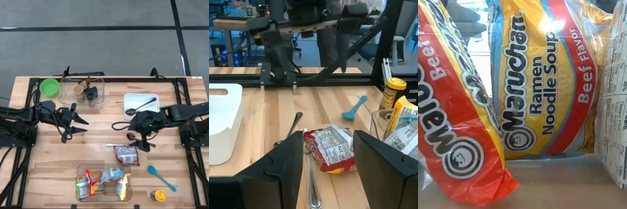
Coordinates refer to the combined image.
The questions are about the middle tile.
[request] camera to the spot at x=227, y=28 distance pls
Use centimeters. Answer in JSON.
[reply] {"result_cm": 162.7}
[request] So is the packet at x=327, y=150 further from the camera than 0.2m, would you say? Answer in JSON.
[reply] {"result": true}
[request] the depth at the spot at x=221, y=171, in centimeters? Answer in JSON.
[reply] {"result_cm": 34.7}
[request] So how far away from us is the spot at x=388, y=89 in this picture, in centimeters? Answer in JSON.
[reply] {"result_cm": 49.7}
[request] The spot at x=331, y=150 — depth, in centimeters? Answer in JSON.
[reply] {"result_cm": 33.4}
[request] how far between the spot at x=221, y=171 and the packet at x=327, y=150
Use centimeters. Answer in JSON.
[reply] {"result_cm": 20.2}
